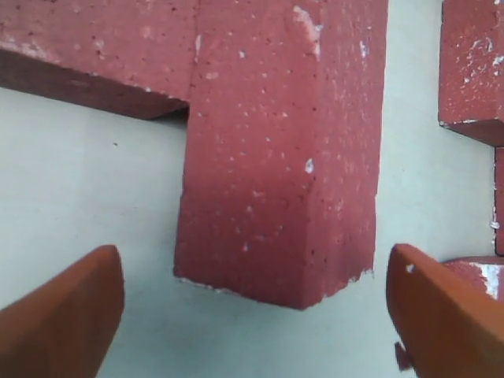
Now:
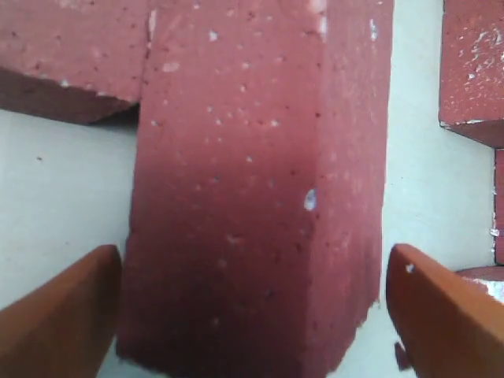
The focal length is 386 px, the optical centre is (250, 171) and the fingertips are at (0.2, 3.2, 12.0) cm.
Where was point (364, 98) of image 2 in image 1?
[354, 100]
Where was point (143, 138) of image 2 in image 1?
[192, 125]
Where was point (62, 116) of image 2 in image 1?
[132, 112]
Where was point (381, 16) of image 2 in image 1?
[371, 37]
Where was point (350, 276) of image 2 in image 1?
[343, 233]
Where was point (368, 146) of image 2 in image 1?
[359, 139]
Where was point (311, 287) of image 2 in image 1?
[309, 224]
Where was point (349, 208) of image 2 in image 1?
[341, 182]
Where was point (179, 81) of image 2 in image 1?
[217, 85]
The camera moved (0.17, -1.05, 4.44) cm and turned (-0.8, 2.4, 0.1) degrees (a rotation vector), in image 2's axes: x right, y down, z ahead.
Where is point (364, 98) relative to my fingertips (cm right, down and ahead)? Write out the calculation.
In image 1: (354, 100)
Lens distortion: small
Without the rotation = (354, 100) rotated by (0.8, -2.4, -0.1) degrees = (337, 95)
Shift in x = 337 - 364 = -27 px
Pixels from centre = 337 - 250 = 87 px
Depth = (focal length · move right - pixels from centre · move ahead) / shift = (386 · 0.17 - 87 · 4.44) / (-27) = (65.62 - 386.28) / (-27) = -320.66 / (-27) = 11.9 cm
Right of the camera = (x - centre x) · depth / focal length = (364 - 250) · 11.9 / 386 = 3.5 cm
Down from the camera = (y - centre y) · depth / focal length = (98 - 171) · 11.9 / 386 = -2.3 cm
Offset = (right, down, depth) - fingertips = (3.5, -2.3, 11.9) - (0.2, 3.2, 12.0) = (3.3, -5.5, -0.1) cm
Between the fingers? no
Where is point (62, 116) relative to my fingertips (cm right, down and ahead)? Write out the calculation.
In image 1: (132, 112)
Lens distortion: small
Without the rotation = (132, 112) rotated by (0.8, -2.4, -0.1) degrees = (114, 106)
Shift in x = 114 - 62 = 52 px
Pixels from centre = 114 - 250 = -136 px
Depth = (focal length · move right - pixels from centre · move ahead) / shift = (386 · 0.17 - (-136) · 4.44) / 52 = (65.62 - (-603.84)) / 52 = 669.46 / 52 = 12.9 cm
Right of the camera = (x - centre x) · depth / focal length = (62 - 250) · 12.9 / 386 = -6.3 cm
Down from the camera = (y - centre y) · depth / focal length = (116 - 171) · 12.9 / 386 = -1.8 cm
Offset = (right, down, depth) - fingertips = (-6.3, -1.8, 12.9) - (0.2, 3.2, 12.0) = (-6.5, -5.0, 0.9) cm
Between the fingers? no
